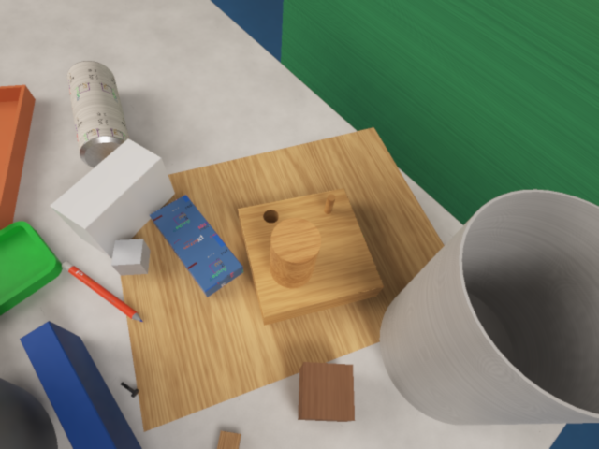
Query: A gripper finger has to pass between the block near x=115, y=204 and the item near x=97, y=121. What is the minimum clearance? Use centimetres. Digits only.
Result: 2.0
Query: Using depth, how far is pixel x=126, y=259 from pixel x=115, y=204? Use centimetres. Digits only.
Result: 5.4
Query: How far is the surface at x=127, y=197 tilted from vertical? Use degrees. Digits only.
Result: 1
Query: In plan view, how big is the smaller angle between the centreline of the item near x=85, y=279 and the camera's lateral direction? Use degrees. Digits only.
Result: 33
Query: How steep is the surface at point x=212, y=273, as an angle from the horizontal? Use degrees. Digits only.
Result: 0
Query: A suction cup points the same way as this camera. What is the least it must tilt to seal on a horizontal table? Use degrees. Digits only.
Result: 30
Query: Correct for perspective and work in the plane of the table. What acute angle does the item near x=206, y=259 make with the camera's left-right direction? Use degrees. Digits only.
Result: 51
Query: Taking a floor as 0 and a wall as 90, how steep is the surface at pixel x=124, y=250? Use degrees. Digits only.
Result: 0
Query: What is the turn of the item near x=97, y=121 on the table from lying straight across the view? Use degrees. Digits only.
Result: 68
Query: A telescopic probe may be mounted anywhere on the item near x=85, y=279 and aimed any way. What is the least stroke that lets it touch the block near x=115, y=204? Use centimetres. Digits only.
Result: 2.5
